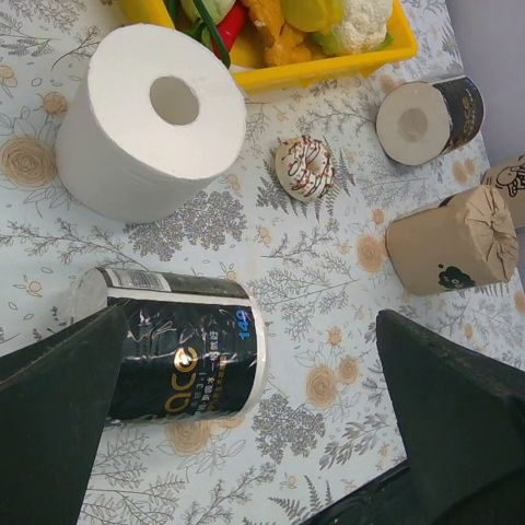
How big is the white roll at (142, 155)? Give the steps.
Actual span ≈ 13.9 cm
Endpoints: (115, 218), (193, 41)
Span in pixels = √((193 - 115)² + (218 - 41)²) = 193 px
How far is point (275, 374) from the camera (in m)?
0.399
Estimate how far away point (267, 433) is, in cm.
38.1
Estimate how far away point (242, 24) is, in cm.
42.4
